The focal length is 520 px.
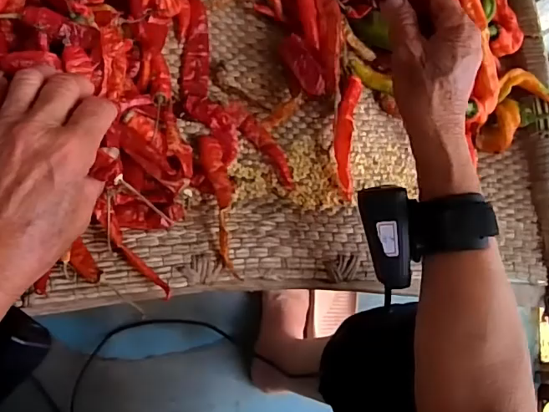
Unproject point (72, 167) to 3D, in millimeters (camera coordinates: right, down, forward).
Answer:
(-100, -20, 242)

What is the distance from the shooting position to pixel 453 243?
12.65 inches

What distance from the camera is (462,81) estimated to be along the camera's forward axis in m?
0.324

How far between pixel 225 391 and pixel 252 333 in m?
0.100

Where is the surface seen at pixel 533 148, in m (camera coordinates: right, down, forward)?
(0.272, -0.060, 0.488)

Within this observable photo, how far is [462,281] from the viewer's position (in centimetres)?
31.7

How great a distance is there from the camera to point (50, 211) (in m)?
0.236

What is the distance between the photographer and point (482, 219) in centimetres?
31.1

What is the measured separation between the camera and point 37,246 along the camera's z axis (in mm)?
232

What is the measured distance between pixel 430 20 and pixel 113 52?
22.8cm

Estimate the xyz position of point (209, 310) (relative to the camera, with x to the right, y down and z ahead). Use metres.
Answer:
(-0.097, 0.158, 0.761)

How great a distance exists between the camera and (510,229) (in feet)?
1.616

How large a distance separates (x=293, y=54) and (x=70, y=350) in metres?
0.488

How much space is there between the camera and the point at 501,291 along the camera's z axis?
12.41 inches

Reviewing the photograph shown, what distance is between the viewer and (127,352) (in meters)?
0.701
